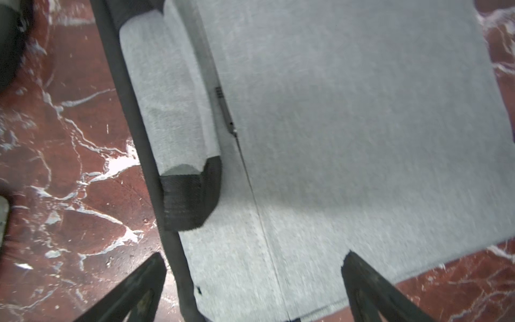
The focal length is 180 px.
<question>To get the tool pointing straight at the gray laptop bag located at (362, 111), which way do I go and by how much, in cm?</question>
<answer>right 9.0, up 5.3</answer>
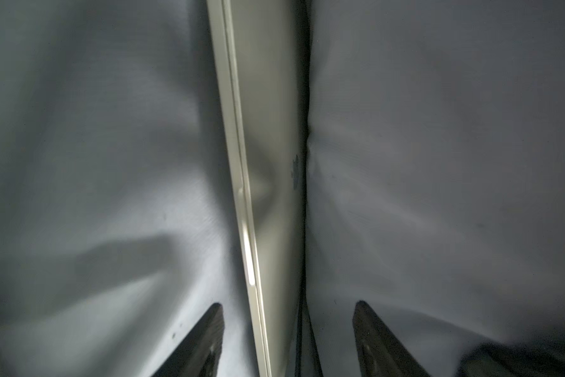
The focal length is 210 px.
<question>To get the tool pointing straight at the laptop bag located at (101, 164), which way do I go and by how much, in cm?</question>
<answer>left 6.0, up 6.4</answer>
